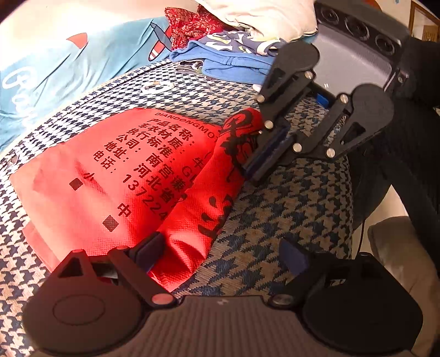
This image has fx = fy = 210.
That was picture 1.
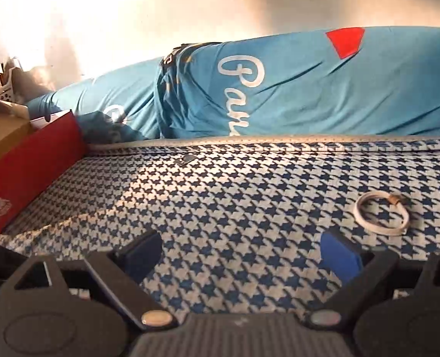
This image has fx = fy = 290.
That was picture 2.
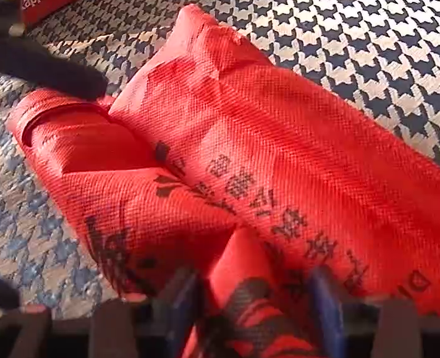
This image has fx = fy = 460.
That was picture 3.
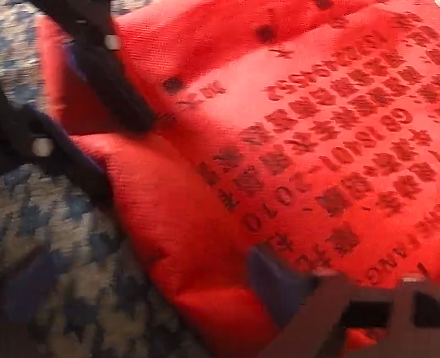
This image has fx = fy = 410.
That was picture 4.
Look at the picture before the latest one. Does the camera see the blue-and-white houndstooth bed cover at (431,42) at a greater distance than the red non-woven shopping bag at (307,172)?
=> yes
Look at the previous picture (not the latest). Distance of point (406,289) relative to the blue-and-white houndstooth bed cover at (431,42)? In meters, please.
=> about 0.181 m
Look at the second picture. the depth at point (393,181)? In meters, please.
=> about 0.295 m
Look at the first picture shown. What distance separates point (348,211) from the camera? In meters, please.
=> about 0.200 m
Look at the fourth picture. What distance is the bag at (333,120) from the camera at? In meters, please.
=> about 0.218 m
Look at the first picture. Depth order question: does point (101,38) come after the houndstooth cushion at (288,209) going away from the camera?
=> yes
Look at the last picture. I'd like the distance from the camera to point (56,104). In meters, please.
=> about 0.190 m
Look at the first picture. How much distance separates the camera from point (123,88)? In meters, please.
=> about 0.357 m
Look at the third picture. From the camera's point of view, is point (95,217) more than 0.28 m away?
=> no
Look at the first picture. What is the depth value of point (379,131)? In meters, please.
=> about 0.119 m
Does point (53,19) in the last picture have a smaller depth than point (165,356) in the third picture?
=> no
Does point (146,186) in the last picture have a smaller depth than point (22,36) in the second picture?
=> yes
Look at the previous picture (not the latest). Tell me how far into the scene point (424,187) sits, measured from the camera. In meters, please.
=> about 0.155 m
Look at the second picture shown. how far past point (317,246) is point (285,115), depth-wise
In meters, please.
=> about 0.191 m
